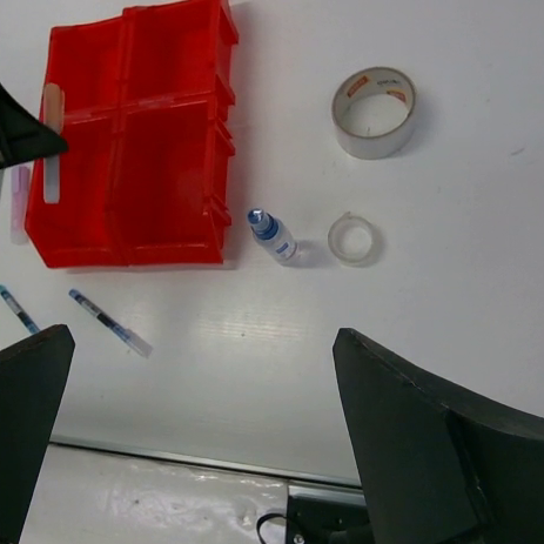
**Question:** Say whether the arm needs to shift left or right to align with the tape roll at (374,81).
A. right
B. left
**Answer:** A. right

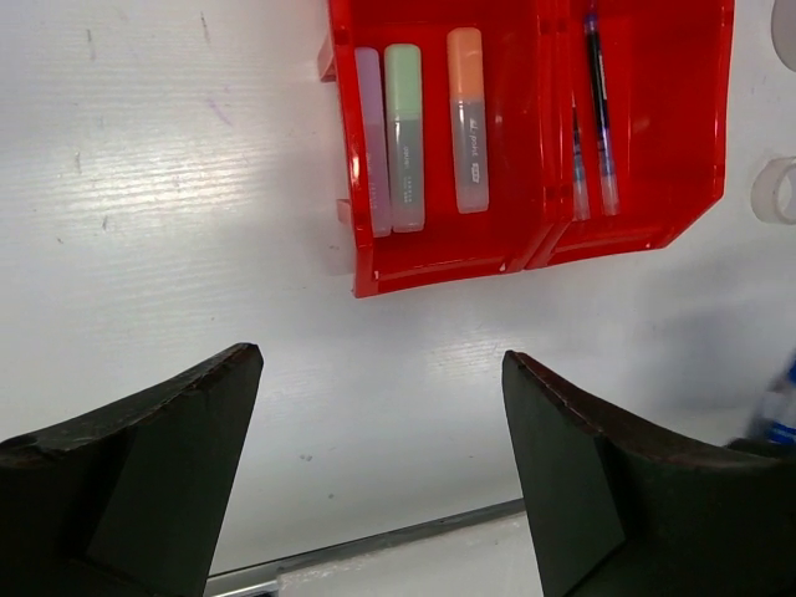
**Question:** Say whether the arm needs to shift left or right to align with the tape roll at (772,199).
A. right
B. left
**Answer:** A. right

